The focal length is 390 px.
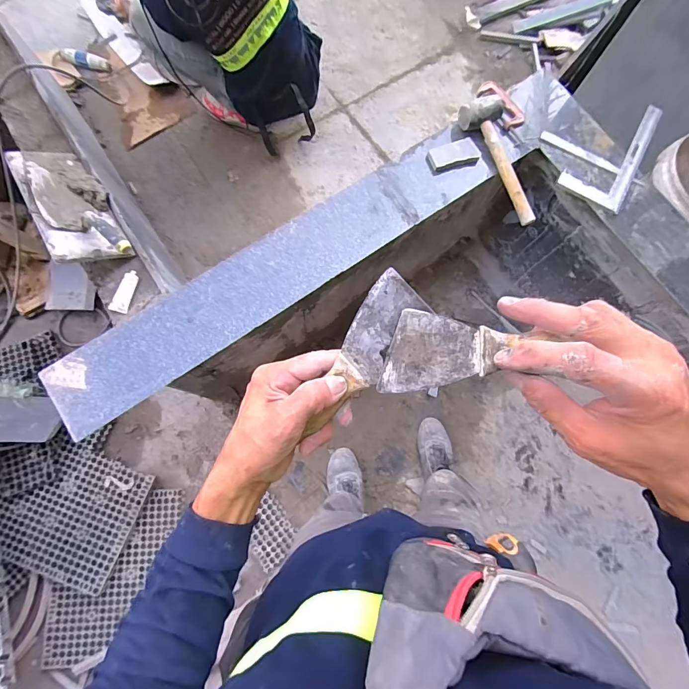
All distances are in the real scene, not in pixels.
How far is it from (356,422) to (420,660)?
50.05 inches

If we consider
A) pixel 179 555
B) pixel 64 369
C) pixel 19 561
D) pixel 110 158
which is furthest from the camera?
pixel 110 158

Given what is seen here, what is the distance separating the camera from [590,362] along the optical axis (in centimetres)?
22.5

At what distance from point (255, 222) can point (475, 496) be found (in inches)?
51.11

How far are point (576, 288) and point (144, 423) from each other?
161.5 centimetres

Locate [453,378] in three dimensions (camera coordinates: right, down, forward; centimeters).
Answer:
(7.7, 2.4, 27.4)

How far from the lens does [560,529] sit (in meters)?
1.405

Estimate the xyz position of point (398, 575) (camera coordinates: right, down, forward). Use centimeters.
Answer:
(3.4, 14.7, 24.6)

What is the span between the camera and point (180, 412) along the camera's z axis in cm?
144.5

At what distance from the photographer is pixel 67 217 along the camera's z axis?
3.008 feet

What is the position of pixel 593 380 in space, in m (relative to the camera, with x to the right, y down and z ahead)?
(0.147, 0.021, 0.228)

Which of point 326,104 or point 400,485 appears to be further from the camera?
point 326,104

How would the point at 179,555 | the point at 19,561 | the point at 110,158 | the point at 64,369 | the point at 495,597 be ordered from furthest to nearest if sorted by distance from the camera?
the point at 110,158, the point at 19,561, the point at 64,369, the point at 179,555, the point at 495,597

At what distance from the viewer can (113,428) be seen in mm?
1462

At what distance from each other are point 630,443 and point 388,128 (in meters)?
1.631

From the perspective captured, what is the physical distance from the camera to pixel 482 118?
987 mm

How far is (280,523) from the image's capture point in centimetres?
134.9

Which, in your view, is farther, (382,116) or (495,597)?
(382,116)

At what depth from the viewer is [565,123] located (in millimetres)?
1052

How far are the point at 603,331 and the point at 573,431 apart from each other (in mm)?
69

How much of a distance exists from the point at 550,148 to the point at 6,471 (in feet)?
6.357

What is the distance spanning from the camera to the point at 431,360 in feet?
0.896

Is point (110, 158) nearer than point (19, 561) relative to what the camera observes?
No
